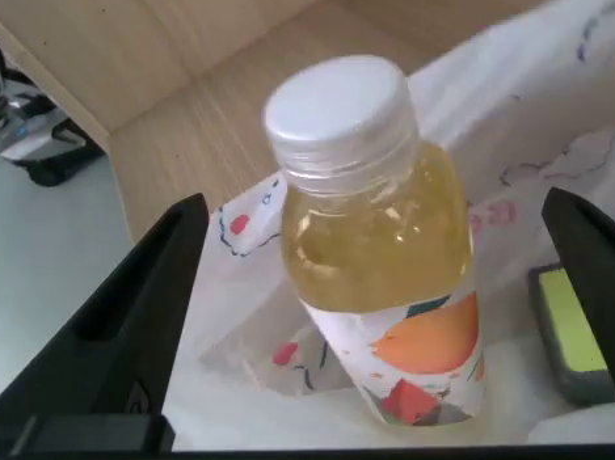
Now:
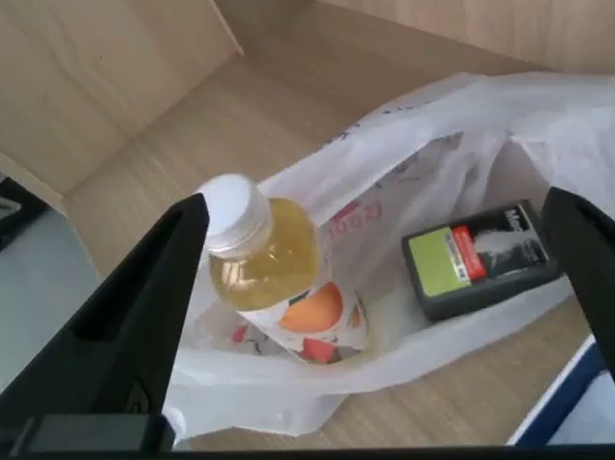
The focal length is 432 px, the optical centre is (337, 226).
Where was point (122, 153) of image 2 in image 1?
[181, 92]
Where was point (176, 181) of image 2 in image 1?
[235, 131]
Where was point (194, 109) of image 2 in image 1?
[271, 51]
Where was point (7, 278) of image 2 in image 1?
[63, 212]
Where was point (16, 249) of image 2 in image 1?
[76, 185]
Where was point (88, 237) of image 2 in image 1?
[125, 184]
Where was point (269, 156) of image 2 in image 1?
hidden
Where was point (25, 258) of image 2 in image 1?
[83, 196]
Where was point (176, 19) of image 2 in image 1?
out of view
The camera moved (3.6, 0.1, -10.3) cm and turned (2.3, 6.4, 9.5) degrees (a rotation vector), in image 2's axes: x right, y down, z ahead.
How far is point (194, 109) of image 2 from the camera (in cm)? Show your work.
In image 1: (271, 51)
Lens distortion: small
Without the rotation = (271, 51) rotated by (-2.3, -6.4, -9.5) degrees = (195, 84)
Shift in y = 84 - 109 = -25 px
Pixels from centre = 84 - 226 = -142 px
Depth = (focal length * move down - pixels from centre * move ahead) / shift = (432 * 0.1 - (-142) * (-10.3)) / (-25) = (43.2 - 1462.6) / (-25) = -1419.4 / (-25) = 56.8 cm
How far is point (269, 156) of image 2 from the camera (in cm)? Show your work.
In image 1: hidden, so can't triangulate
Depth ~ 46.7 cm
